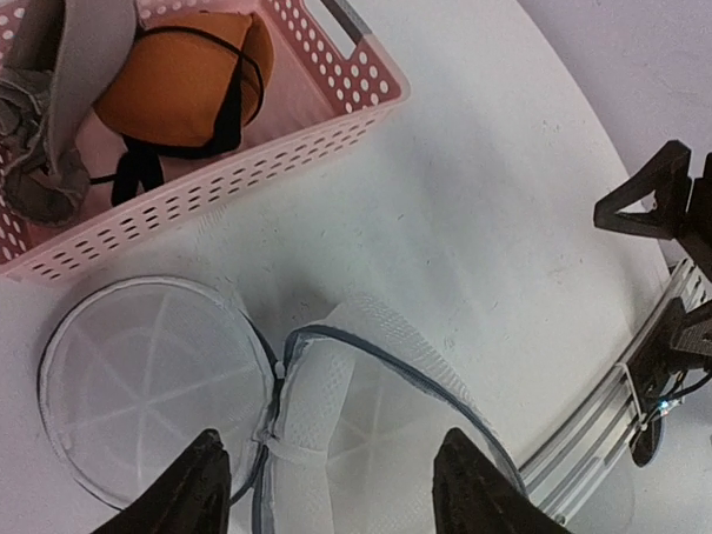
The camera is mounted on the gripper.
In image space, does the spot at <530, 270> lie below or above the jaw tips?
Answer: In the photo, the spot at <530, 270> is above the jaw tips.
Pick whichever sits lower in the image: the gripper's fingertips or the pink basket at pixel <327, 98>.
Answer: In the image, the gripper's fingertips appear lower than the pink basket at pixel <327, 98>.
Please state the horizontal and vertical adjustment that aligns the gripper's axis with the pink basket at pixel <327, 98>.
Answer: Move the gripper 0.7 centimetres left and 6.0 centimetres up.
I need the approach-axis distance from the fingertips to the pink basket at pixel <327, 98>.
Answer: 29.7 centimetres ahead.
